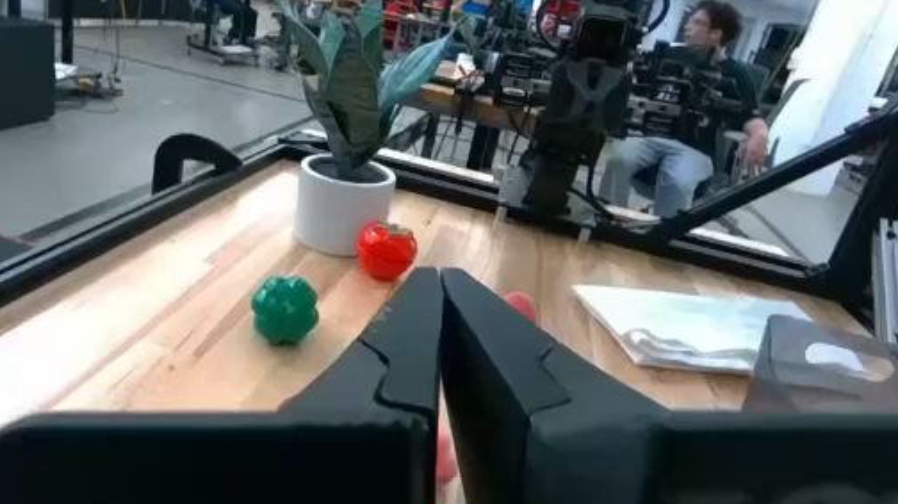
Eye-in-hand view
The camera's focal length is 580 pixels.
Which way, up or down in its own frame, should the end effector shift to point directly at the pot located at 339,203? down
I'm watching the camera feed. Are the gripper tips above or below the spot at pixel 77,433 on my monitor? above
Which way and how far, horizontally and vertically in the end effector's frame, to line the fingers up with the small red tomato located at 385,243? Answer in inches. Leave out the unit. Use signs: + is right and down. [-0.8, 6.2]
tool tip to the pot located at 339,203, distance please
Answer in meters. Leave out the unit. 0.440
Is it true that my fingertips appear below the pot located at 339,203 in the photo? yes
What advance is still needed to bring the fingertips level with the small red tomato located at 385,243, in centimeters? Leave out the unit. 37.5
